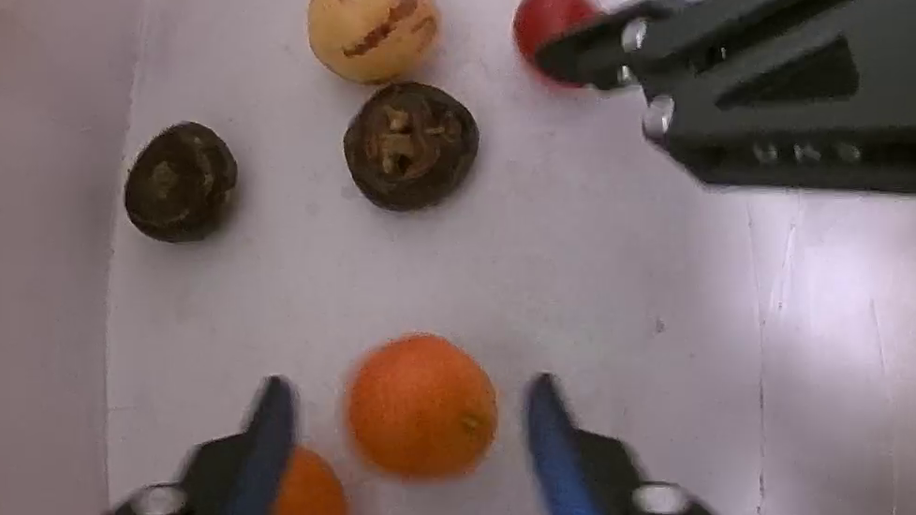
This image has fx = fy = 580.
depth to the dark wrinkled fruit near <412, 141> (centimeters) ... 16.0
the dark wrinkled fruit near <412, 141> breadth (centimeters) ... 3.6
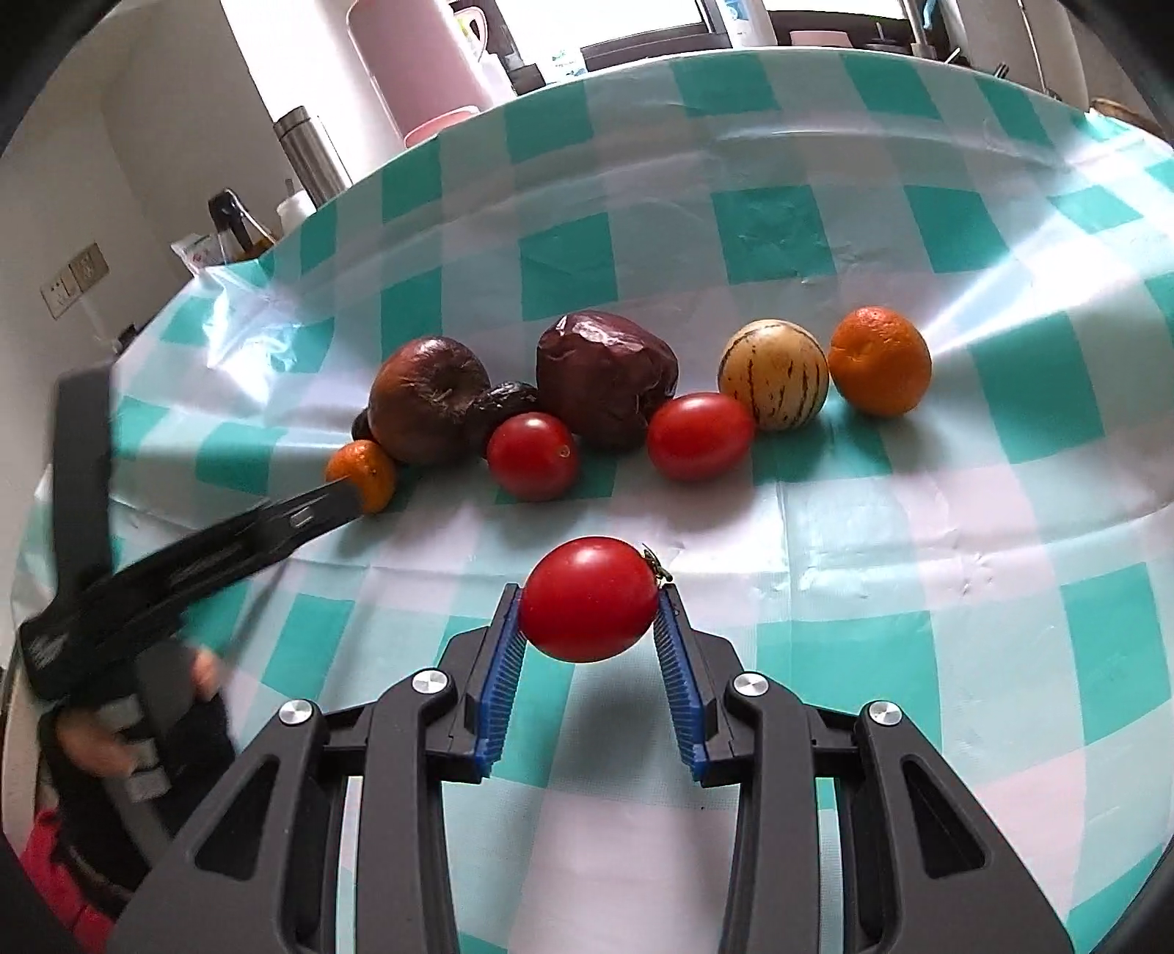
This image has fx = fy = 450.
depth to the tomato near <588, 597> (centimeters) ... 10.1
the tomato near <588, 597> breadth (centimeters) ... 3.3
